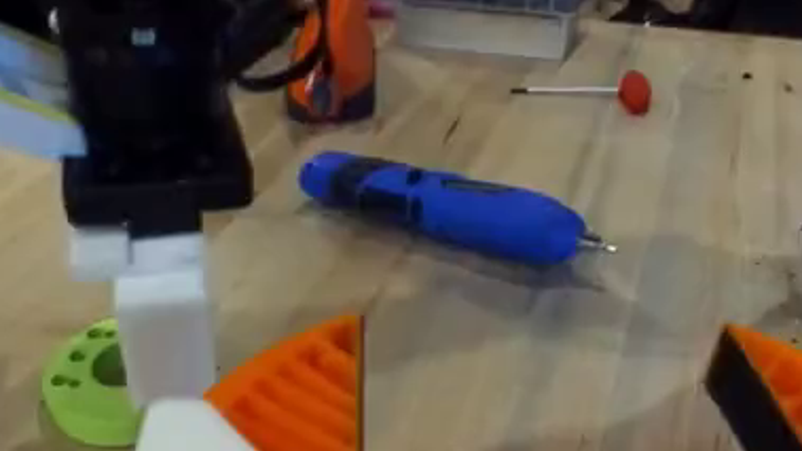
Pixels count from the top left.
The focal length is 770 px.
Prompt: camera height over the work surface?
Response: The camera is at 11.3 inches.

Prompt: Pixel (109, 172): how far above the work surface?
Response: It's 6.5 inches up.

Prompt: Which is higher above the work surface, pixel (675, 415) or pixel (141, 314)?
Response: It's pixel (141, 314).

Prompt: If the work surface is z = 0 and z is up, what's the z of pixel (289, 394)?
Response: It's 7.7 inches up.

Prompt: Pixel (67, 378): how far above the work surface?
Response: Its height is 0.8 inches.

